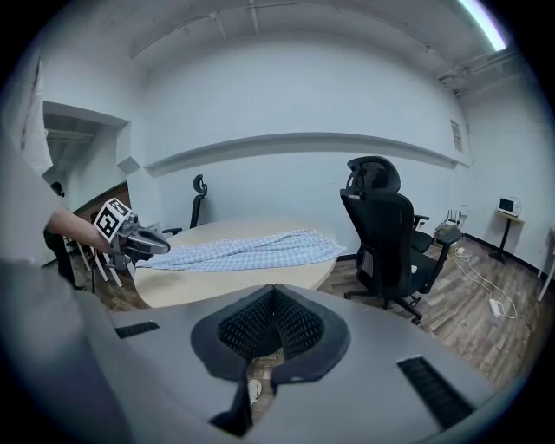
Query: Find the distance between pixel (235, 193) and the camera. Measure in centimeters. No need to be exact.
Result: 140 centimeters
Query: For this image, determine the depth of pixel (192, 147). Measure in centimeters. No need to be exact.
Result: 116 centimeters
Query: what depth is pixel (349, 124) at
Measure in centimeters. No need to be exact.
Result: 104 centimeters
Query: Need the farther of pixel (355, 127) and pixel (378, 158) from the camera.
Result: pixel (355, 127)
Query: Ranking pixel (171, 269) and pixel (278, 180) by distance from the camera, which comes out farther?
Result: pixel (278, 180)
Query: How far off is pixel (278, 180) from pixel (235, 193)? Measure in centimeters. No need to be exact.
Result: 50 centimeters
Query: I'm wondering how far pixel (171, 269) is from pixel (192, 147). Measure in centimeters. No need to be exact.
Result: 133 centimeters
